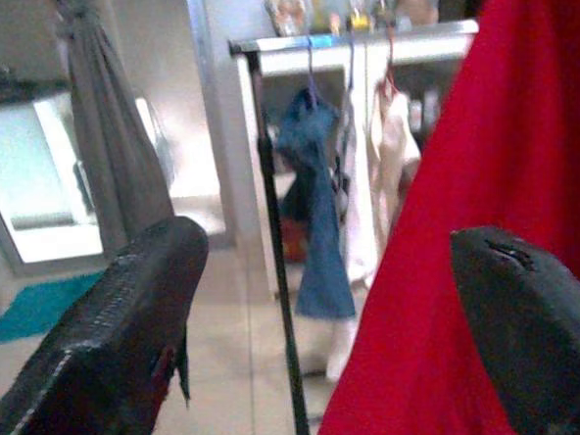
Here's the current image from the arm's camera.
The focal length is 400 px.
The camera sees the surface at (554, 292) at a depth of 6.7 cm.
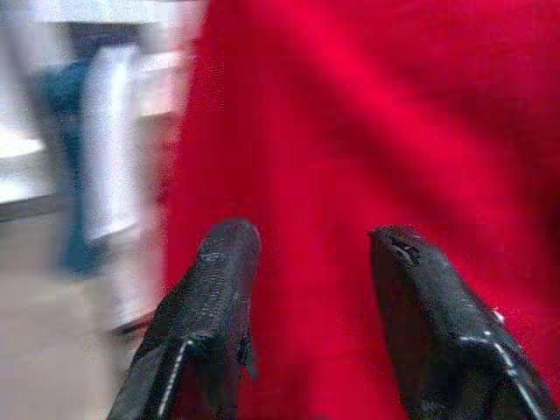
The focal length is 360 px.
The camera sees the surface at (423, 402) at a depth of 6.4 cm.
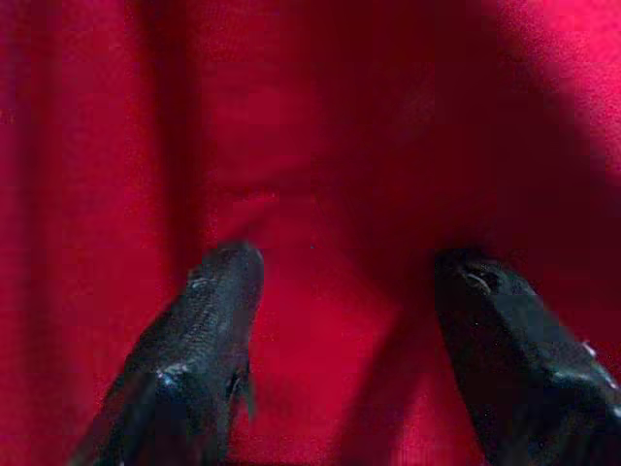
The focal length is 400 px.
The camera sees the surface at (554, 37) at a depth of 7.7 cm.
